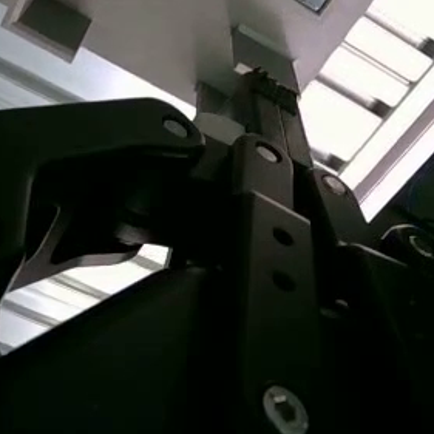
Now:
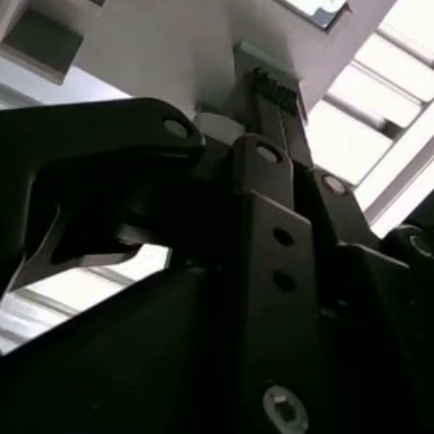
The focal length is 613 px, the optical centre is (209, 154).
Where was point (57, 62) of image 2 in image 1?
[68, 41]
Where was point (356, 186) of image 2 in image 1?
[347, 164]
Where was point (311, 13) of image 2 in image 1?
out of view
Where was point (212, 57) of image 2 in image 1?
[211, 38]
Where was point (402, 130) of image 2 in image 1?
[391, 109]
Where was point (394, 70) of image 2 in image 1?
[383, 51]
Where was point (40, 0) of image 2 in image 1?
out of view
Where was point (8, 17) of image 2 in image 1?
out of view
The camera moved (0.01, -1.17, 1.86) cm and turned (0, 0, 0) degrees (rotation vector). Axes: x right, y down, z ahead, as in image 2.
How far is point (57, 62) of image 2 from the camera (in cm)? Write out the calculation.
Match in image 1: (68, 41)
Lens distortion: small
With the camera's turn undone = (68, 41) rotated by (0, 0, 0) degrees = (68, 41)
Shift in y = 41 - 62 = -21 px
Pixels from centre = 41 - 154 = -113 px
Depth = (focal length · move down - pixels from centre · move ahead) / shift = (613 · (-1.17) - (-113) · 1.86) / (-21) = (-717.21 - (-210.18)) / (-21) = -507.03 / (-21) = 24.1 cm
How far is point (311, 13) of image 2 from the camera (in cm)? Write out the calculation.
Match in image 1: out of view, so can't triangulate
Estimated depth ≈ 25.2 cm
